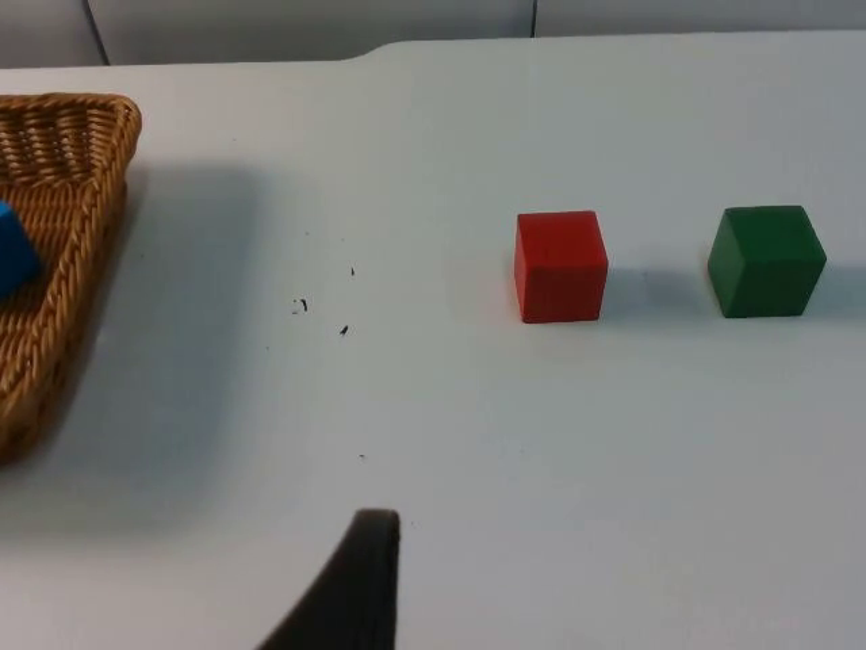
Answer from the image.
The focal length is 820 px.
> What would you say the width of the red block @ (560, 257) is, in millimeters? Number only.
57
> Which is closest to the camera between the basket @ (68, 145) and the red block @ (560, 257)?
red block
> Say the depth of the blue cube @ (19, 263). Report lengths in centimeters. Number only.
51.7
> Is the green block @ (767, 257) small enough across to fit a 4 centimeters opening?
nope
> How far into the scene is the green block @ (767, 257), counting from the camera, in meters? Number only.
0.477
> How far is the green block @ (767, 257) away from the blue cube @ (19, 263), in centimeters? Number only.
45.1
